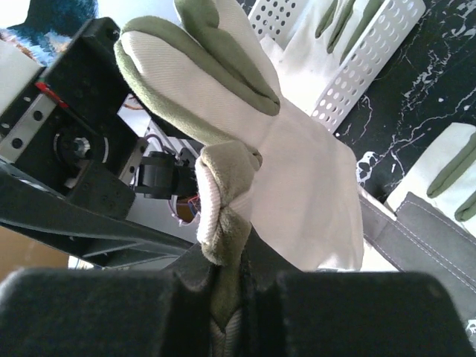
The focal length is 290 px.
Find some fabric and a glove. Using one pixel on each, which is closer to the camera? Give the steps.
Fabric: at (454, 201), depth: about 29.5 cm
Glove: at (207, 77), depth: about 13.0 cm
Depths: 13.0 < 29.5
Closer to the camera: glove
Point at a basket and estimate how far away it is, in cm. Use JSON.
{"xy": [275, 18], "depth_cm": 47.1}
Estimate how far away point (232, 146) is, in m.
0.11
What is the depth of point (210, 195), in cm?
9.3
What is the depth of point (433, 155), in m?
0.31
